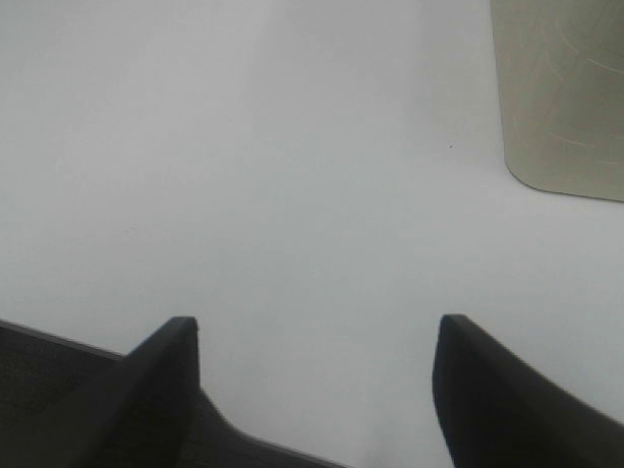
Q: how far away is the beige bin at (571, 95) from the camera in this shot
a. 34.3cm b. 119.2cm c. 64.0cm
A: a.
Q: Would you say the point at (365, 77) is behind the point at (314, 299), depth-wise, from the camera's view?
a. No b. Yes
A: b.
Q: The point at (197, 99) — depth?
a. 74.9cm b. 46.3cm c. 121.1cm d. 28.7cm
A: b.
